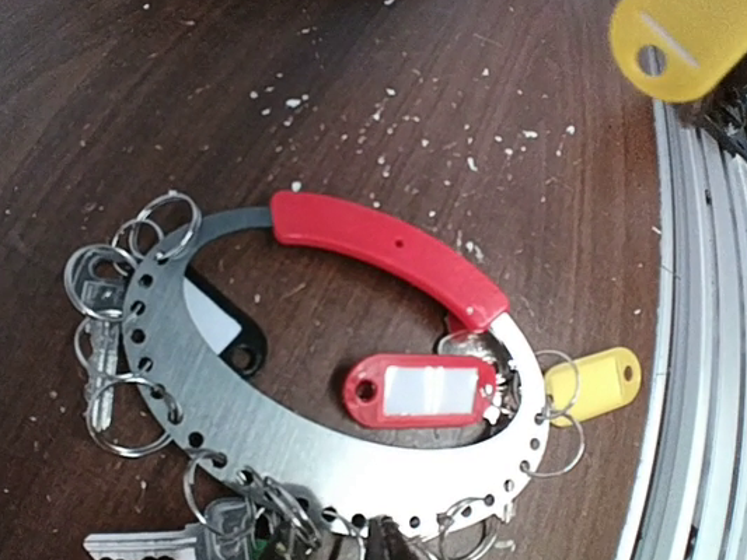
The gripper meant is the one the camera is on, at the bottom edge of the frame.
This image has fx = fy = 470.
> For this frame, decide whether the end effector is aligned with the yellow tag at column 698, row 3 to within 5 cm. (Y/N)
N
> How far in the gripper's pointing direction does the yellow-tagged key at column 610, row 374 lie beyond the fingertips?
6.3 cm
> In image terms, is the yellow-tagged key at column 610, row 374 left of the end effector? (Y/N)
N
